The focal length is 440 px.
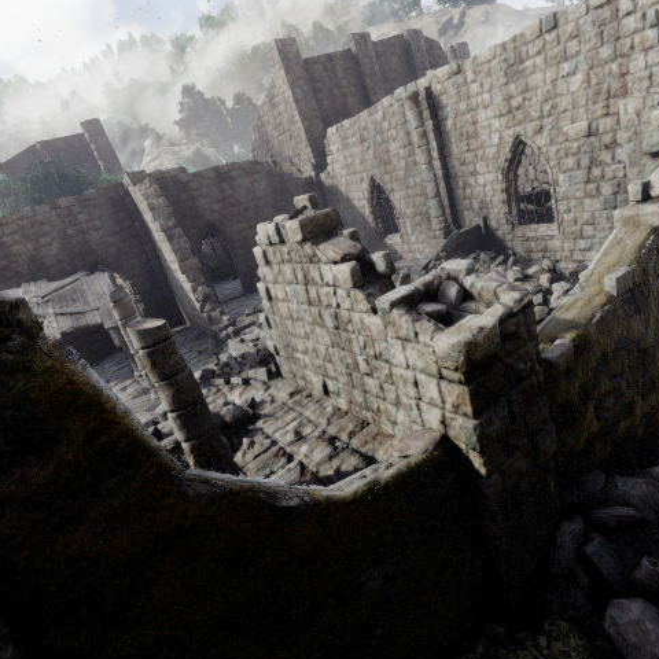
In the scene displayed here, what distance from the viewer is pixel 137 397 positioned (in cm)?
1411

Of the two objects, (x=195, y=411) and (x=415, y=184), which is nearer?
(x=195, y=411)

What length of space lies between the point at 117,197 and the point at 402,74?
1865cm

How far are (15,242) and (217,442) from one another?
17.6m

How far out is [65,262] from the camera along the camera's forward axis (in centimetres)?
2033

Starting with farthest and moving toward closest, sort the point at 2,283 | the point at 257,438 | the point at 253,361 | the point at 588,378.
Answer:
the point at 2,283 → the point at 253,361 → the point at 257,438 → the point at 588,378

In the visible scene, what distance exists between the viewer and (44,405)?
333 centimetres

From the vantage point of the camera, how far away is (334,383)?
29.6 ft

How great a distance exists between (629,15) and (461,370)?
436 inches

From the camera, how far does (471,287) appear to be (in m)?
5.69

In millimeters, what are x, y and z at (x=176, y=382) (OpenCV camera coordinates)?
(-2135, 750, 6473)

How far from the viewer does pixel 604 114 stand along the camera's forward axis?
36.5ft

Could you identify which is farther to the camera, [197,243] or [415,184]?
[197,243]

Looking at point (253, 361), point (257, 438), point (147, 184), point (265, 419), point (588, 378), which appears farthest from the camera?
point (147, 184)

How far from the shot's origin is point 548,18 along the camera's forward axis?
1130cm

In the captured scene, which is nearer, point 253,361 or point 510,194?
point 253,361

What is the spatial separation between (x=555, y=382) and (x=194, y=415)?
5313 mm

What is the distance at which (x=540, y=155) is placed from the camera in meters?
13.1

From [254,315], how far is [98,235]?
29.4 ft

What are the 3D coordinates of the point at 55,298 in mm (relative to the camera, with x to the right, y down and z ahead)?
(-9648, -1097, 16682)

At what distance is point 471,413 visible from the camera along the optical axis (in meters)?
4.92

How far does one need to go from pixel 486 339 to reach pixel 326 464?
13.2ft

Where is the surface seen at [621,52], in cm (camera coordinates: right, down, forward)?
(729, -691, 1027)
